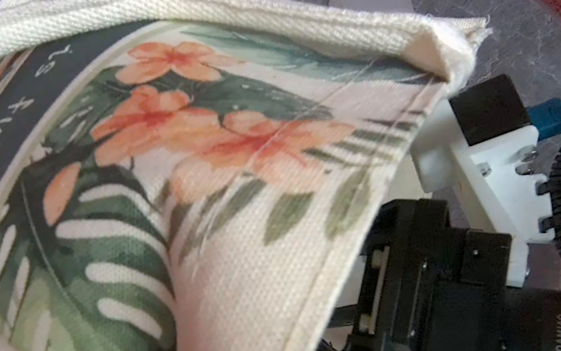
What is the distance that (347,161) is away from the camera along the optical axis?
4.74 inches

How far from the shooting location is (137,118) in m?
0.15

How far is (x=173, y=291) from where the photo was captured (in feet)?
0.33

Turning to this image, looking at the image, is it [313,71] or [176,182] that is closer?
[176,182]

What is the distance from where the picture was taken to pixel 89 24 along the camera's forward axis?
0.638 feet

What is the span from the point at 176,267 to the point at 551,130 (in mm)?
185

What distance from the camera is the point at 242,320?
0.291ft

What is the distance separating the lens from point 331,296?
0.09 m

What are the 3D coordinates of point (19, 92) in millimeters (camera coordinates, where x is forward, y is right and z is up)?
(175, -103, 31)

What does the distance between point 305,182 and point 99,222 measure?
0.06 meters

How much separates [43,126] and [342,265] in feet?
0.39

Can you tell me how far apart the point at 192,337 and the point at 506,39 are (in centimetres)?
52.1

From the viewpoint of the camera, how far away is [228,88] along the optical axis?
15.7cm

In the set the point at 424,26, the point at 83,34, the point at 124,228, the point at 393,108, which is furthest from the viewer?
the point at 83,34

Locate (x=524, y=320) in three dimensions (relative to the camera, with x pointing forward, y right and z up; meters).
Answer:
(0.166, 0.083, -0.048)

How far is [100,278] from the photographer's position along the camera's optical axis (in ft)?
0.35

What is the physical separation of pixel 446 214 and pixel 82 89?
135 mm

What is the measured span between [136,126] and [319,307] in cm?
8.3

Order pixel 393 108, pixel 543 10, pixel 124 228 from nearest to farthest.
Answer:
pixel 124 228
pixel 393 108
pixel 543 10

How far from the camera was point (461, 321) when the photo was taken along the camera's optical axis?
0.15 m

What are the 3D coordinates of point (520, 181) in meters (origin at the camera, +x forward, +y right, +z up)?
(0.216, 0.101, -0.005)

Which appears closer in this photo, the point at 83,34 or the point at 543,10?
the point at 83,34

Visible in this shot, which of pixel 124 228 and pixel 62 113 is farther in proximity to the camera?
pixel 62 113
